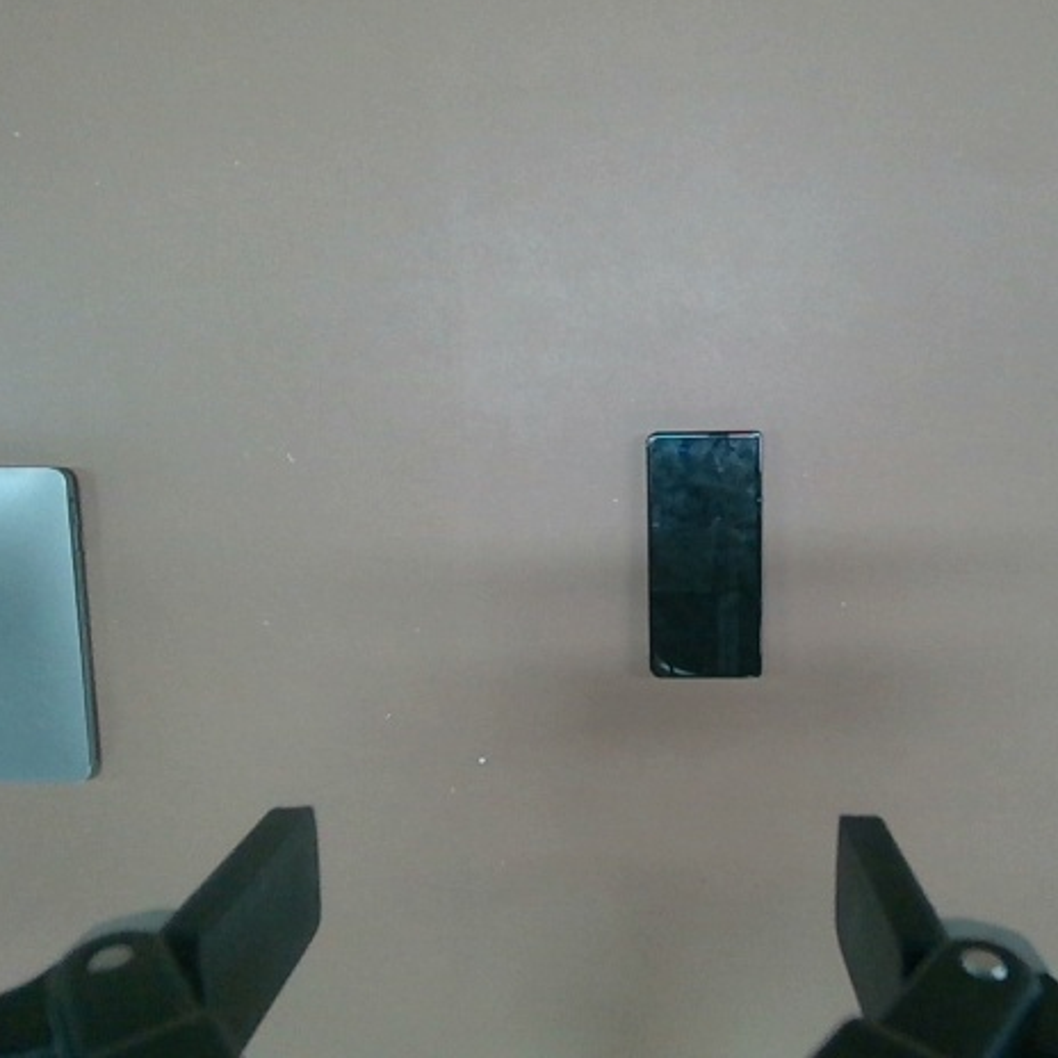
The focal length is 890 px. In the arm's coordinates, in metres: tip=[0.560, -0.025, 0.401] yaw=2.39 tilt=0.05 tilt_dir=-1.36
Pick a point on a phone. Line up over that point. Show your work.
Phone: pixel (701, 470)
Going straight down, the gripper lands at: (645, 551)
Error right in the image: about 0.036 m
Error up in the image: about 0.051 m
Image right, in the arm's axes = (cos(yaw), sin(yaw)) = (cos(2.39), sin(2.39)) = (-0.731, 0.683)
Image up, in the arm's axes = (-sin(yaw), cos(yaw)) = (-0.683, -0.731)
Move = error right * image right + error up * image up = 0.036 * (-0.731, 0.683) + 0.051 * (-0.683, -0.731) = (-0.061, -0.013) m
Target = tip + move = (0.560, -0.025) + (-0.061, -0.013) = (0.499, -0.038) m
Length of the move = sqrt((-0.061)^2 + (-0.013)^2) = 0.062 m
Lined up already (within 0.02 m)? 0.062 >= 0.02, so no
